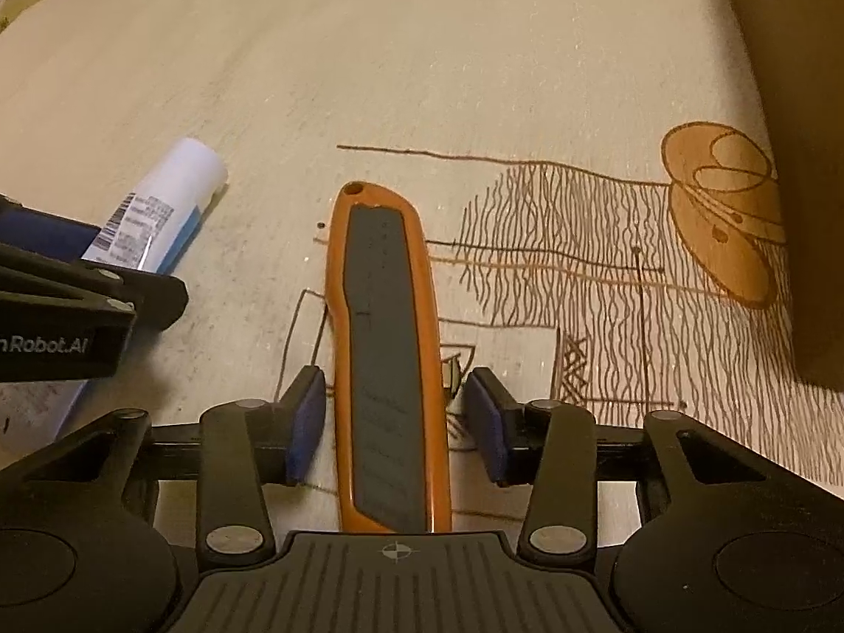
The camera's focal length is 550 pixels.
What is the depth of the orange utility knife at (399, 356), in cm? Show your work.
True size ≈ 2.6 cm
Edges: (335, 361), (439, 354)
Size in the image = √((439 - 335)² + (361 - 354)²) = 104 px
Distance from the camera = focal length · true size / size in the image = 550 · 2.6 / 104 = 13.8 cm
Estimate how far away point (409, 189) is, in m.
0.218
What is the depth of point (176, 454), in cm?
8.4
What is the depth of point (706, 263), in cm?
18.5
